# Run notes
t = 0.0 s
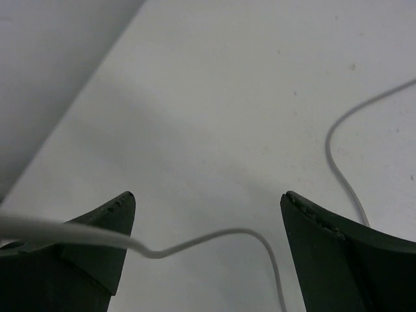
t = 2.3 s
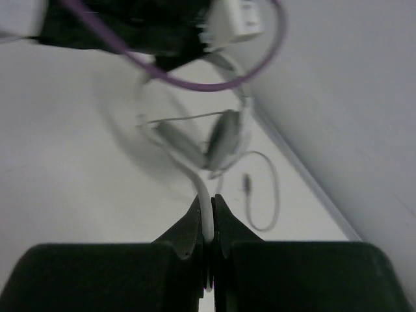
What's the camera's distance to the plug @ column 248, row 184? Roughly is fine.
641 millimeters
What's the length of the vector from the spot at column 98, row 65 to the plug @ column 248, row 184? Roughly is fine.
458 millimeters
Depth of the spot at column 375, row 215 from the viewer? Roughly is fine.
688 millimeters
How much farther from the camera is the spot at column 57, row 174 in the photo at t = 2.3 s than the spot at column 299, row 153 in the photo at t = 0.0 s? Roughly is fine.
190 millimeters
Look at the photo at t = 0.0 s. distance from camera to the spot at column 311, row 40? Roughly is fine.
332 millimeters
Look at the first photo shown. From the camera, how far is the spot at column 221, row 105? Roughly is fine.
361 millimeters
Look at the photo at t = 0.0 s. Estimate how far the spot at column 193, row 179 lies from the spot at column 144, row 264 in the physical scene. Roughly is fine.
125 millimeters
